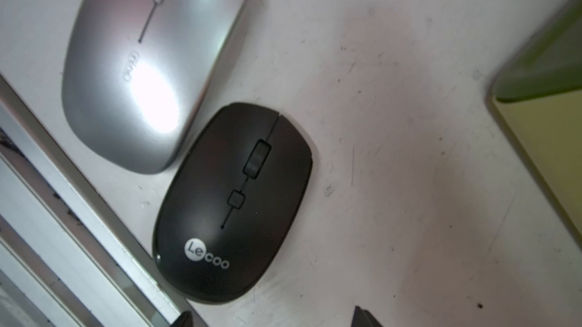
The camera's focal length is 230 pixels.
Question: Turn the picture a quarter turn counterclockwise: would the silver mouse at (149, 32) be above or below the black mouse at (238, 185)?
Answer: below

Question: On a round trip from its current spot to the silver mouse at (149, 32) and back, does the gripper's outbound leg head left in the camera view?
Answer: yes

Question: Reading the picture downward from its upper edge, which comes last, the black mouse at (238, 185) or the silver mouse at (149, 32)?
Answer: the black mouse

